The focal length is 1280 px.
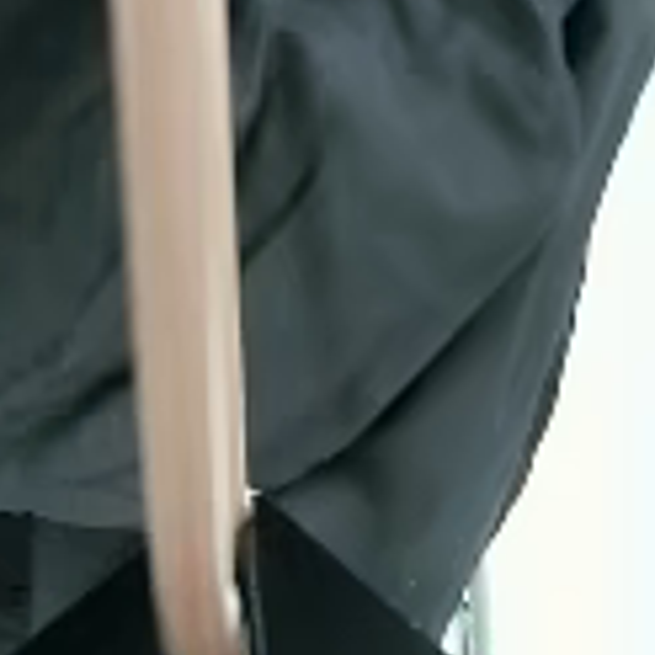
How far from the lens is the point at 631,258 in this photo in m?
0.405

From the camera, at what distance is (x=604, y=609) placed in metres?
0.392

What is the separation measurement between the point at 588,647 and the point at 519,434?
150mm

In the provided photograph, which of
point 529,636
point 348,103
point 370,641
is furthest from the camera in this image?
point 529,636

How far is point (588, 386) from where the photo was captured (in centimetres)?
39.7

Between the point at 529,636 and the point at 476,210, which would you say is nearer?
the point at 476,210

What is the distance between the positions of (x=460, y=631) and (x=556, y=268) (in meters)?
0.154

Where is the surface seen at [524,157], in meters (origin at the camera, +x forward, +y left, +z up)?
(0.228, -0.034, 0.030)

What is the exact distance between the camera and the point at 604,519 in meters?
0.395

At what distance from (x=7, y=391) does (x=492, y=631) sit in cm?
21.7

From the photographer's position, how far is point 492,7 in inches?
8.61

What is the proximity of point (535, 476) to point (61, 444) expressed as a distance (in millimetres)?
207

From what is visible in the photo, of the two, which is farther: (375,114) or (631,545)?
(631,545)

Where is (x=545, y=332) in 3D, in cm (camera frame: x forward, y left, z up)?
(26.4, -4.4, -0.1)

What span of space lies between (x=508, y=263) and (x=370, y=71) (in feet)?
0.160

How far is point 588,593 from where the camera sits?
391 millimetres

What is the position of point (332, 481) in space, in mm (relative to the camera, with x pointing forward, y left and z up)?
(242, -1, -29)

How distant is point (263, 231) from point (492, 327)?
6.1 cm

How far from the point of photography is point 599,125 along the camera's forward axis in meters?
0.250

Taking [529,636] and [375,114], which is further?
[529,636]

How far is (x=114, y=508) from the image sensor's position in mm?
217

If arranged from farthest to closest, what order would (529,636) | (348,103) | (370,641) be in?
1. (529,636)
2. (348,103)
3. (370,641)

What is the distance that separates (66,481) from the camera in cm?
21.5
